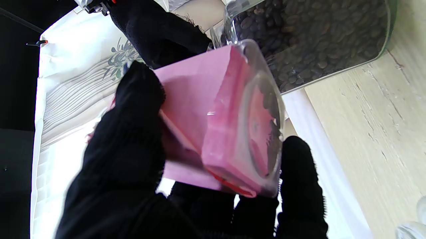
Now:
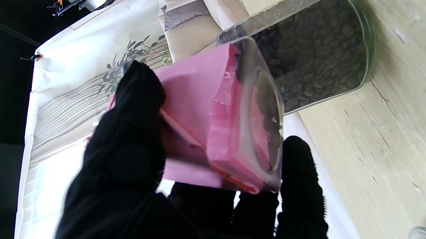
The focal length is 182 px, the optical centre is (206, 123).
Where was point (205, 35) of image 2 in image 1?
[210, 13]
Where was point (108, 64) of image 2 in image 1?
[113, 48]
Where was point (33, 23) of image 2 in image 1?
[35, 8]
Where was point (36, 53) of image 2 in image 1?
[41, 38]
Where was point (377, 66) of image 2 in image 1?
[394, 30]
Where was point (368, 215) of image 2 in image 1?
[374, 192]
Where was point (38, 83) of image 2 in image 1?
[44, 68]
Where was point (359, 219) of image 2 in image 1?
[365, 197]
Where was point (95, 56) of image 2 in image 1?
[99, 40]
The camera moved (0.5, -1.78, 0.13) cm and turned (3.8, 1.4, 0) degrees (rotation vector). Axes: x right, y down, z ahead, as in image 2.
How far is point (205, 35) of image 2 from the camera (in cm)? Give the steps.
Same point in image 1: (210, 13)
Lens distortion: small
With the camera's turn undone = (210, 13) rotated by (-3.8, -1.4, 0) degrees = (205, 29)
Disparity in y = 29 − 35 = -6 px, too small to triangulate
Depth ≈ 66.4 cm
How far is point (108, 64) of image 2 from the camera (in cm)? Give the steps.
Same point in image 1: (113, 48)
Lens distortion: small
With the camera's turn undone = (113, 48) rotated by (-3.8, -1.4, 0) degrees = (110, 61)
Disparity in y = 61 − 64 = -3 px, too small to triangulate
Depth ≈ 79.4 cm
